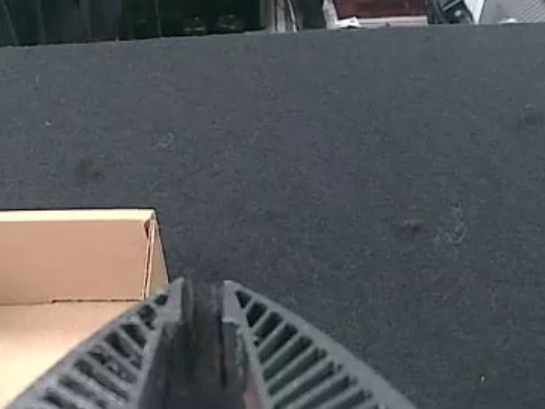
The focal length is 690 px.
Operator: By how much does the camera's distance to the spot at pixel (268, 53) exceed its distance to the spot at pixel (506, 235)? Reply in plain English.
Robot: My estimate is 90 mm.
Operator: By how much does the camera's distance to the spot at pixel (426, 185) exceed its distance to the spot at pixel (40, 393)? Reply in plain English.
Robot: My estimate is 220 mm.
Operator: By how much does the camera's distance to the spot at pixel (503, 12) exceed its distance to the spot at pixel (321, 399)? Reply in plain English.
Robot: My estimate is 1128 mm.
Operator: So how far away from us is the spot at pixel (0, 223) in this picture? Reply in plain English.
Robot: That's 245 mm.
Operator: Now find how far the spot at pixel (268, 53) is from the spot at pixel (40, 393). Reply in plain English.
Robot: ~312 mm
